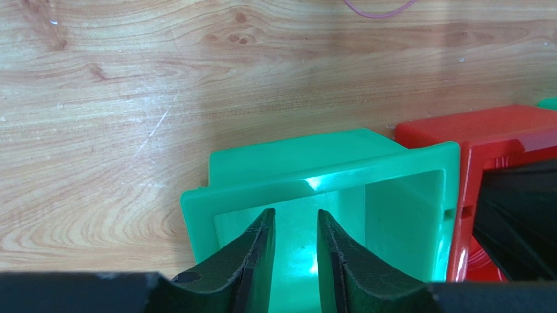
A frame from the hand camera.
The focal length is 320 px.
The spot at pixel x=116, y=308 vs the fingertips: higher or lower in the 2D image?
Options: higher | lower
lower
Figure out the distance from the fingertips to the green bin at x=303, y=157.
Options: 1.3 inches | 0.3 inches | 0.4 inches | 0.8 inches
1.3 inches
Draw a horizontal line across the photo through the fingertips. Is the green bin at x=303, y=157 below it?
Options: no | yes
no
